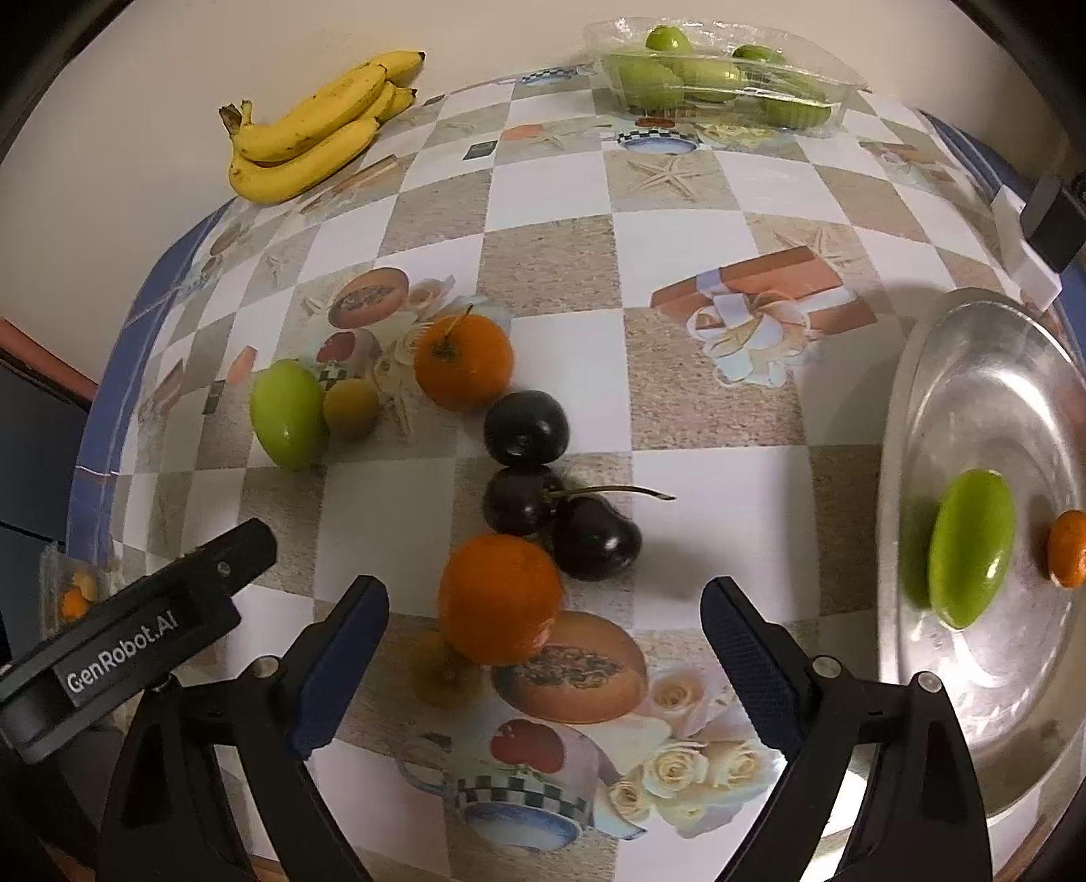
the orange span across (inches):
1.4
